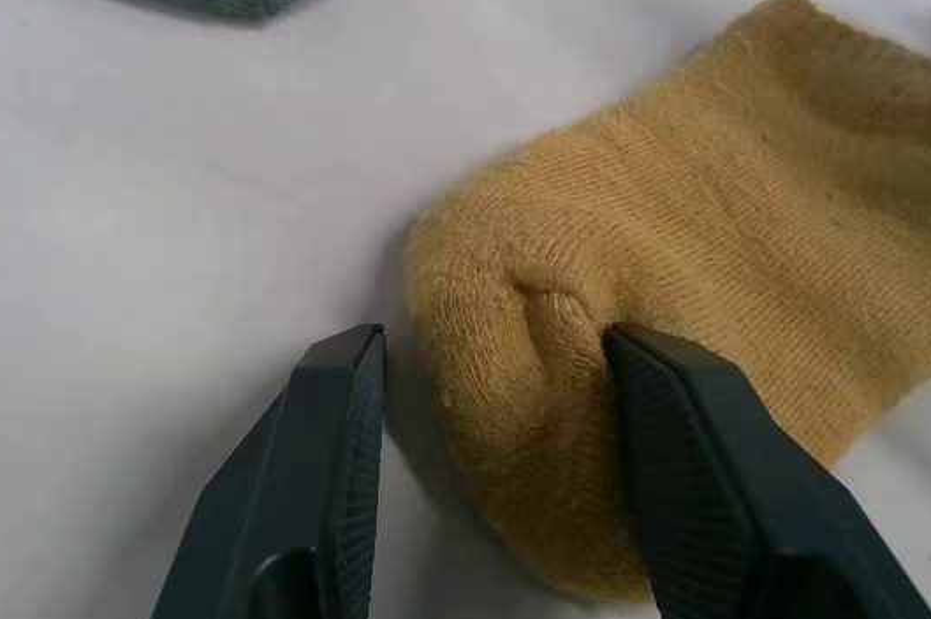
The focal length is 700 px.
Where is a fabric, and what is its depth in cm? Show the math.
Position in the image: (780, 210)
Endpoints: (641, 94), (850, 442)
Span in pixels = sqrt((850 - 641)**2 + (442 - 94)**2) = 406 px
Actual span ~ 7.7 cm
Distance from the camera = focal length * actual span / span in pixels = 700 * 7.7 / 406 = 13.3 cm
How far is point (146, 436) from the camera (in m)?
0.086
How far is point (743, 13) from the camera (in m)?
0.163
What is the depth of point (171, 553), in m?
0.080
